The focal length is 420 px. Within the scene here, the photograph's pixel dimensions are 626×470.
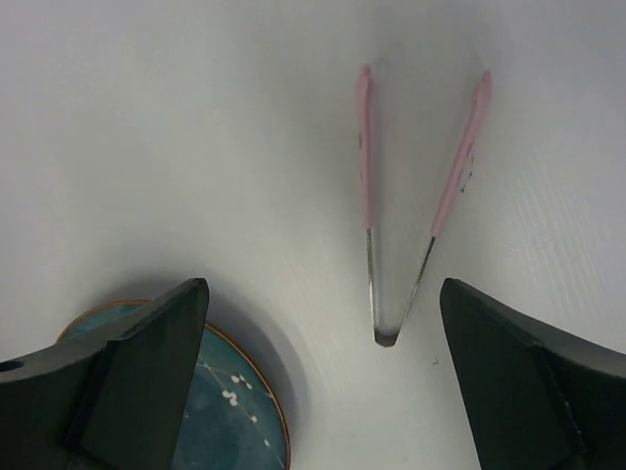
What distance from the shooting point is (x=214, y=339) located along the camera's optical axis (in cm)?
30.0

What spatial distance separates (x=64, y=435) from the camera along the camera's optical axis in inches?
2.81

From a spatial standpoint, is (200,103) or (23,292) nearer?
(200,103)

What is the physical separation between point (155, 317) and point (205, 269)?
21.5 cm

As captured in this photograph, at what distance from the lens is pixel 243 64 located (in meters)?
0.28

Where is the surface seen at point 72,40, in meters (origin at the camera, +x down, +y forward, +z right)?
(-0.141, 0.308, -0.175)

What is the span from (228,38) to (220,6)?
20 millimetres

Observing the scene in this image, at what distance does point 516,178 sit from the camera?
25.0 cm

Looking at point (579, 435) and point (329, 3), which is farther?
point (329, 3)

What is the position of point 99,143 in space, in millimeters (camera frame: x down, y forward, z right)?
(-69, 320, -161)

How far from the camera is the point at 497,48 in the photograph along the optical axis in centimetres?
23.8

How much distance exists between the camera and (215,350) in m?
0.31

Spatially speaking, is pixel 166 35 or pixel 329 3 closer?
pixel 329 3

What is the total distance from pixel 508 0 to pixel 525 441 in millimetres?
238

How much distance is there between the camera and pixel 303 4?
0.26 meters

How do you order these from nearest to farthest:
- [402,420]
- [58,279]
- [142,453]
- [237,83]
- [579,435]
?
[579,435] → [142,453] → [237,83] → [402,420] → [58,279]

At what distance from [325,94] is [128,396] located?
22.1 cm

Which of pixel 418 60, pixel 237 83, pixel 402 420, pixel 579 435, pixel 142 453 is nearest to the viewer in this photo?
pixel 579 435

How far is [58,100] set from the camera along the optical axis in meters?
0.32

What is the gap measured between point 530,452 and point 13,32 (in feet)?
1.34

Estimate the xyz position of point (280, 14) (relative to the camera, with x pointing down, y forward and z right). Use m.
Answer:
(-0.140, 0.266, -0.021)

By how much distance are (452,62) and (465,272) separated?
0.426ft

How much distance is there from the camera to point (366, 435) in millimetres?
314
